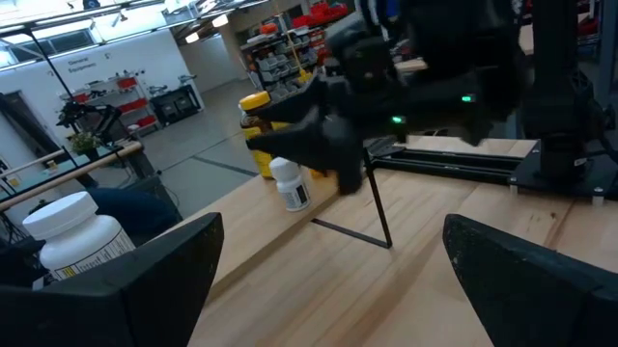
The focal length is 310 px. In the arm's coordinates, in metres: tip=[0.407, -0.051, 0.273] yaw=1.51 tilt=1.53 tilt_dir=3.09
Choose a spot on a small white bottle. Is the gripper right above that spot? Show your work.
Small white bottle: at (291, 183)
Spot straight below the gripper: below the image
Error right in the image: about -0.059 m
Error up in the image: about 0.262 m
Image right, in the arm's axes = (cos(yaw), sin(yaw)) = (cos(1.51), sin(1.51)) = (0.061, 0.998)
Image up, in the arm's axes = (-sin(yaw), cos(yaw)) = (-0.998, 0.061)
Move = error right * image right + error up * image up = -0.059 * (0.061, 0.998) + 0.262 * (-0.998, 0.061) = (-0.265, -0.043) m
New position = tip + move = (0.407, -0.051) + (-0.265, -0.043) = (0.142, -0.094) m
Distance to move = sqrt((-0.265)^2 + (-0.043)^2) = 0.268 m
Lined up (within 0.02 m)? 0.268 >= 0.02, so no
